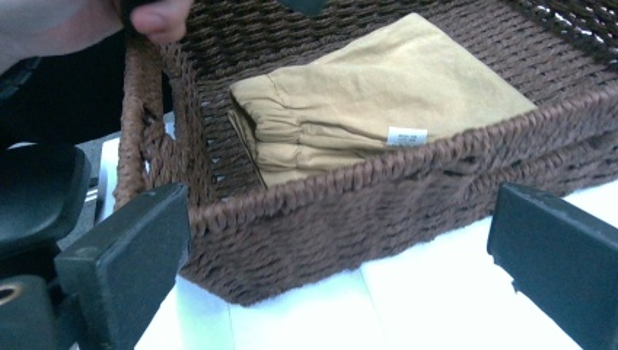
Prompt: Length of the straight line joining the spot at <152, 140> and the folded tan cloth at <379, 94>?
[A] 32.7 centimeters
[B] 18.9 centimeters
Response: [B]

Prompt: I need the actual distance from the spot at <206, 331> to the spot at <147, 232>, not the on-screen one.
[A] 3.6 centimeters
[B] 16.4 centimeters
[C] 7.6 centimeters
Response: [B]

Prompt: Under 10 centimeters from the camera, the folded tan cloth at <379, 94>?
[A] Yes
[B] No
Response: [B]

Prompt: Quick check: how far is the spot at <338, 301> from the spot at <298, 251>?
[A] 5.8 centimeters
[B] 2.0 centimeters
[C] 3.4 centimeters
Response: [A]

